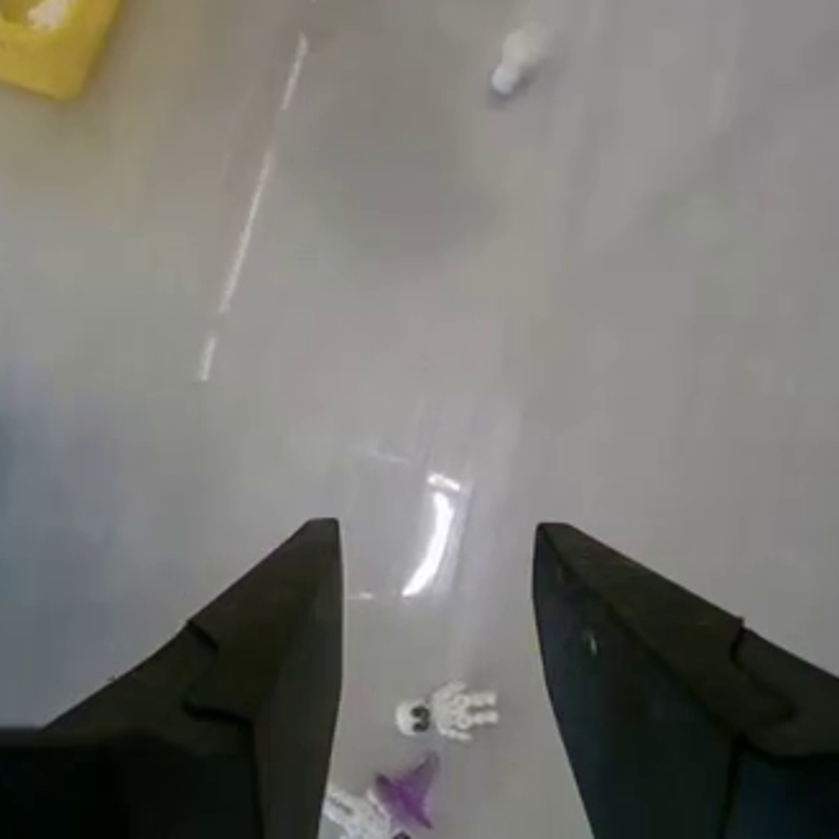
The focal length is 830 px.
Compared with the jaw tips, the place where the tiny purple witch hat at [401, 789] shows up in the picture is lower.
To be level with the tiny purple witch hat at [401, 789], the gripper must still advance 121 millimetres.
